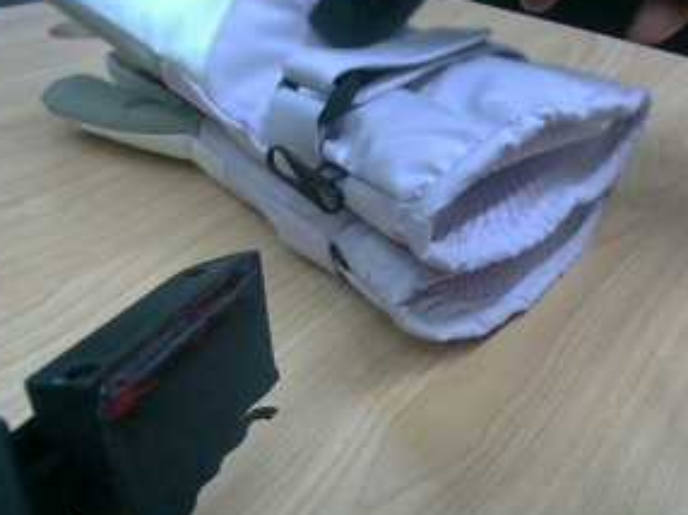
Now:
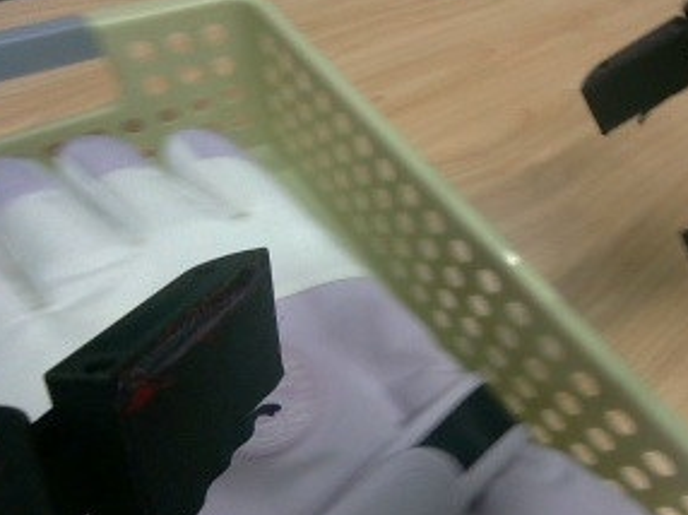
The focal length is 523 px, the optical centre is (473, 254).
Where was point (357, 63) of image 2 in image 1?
out of view
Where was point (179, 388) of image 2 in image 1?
on the gripper
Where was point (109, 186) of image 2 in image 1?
out of view
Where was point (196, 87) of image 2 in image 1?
out of view
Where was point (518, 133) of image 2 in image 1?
[75, 158]
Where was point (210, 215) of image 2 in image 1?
out of view
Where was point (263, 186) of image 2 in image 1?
out of view
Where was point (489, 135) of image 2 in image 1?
[23, 167]
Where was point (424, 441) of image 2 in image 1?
out of view
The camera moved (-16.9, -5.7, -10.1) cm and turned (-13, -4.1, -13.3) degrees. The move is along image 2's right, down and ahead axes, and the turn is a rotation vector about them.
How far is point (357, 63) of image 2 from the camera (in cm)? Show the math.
Match in image 1: out of view, so can't triangulate
Depth ≈ 33.9 cm
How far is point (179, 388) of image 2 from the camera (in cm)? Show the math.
Match in image 1: it moves with the camera, so can't triangulate
Depth ≈ 6.3 cm
